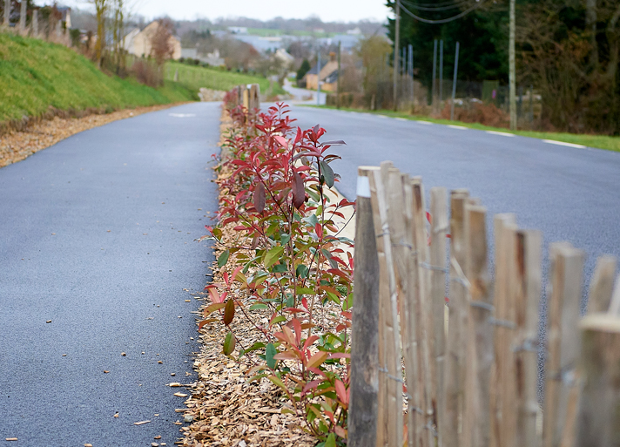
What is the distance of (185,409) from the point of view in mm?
3203

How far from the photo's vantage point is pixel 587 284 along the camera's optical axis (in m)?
5.00

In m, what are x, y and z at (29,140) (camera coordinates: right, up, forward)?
(-5.74, 1.69, 12.90)

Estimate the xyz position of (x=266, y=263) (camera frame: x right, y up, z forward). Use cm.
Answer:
(-24, -22, 348)

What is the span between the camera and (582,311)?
4390 millimetres

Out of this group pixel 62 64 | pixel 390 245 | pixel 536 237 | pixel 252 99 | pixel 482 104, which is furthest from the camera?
pixel 482 104

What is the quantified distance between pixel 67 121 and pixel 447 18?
25372 millimetres

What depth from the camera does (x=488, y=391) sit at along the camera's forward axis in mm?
1647

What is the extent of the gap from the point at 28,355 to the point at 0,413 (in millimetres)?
656

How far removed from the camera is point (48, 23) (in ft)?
84.4

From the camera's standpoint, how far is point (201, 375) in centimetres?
359

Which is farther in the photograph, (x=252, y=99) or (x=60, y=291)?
(x=252, y=99)

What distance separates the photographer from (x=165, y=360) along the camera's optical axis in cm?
374

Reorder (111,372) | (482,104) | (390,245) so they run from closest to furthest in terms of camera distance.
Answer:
(390,245) < (111,372) < (482,104)

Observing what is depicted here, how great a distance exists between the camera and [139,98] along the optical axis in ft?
106

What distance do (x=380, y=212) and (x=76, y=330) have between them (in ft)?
8.75

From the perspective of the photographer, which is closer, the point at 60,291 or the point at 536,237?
the point at 536,237

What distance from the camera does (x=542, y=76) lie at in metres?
26.4

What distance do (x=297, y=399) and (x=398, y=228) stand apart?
4.41 feet

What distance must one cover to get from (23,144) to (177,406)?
35.2ft

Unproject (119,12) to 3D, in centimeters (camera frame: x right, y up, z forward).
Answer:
(-991, 1098, 3285)

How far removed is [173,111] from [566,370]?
94.4ft

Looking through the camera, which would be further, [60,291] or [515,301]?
[60,291]
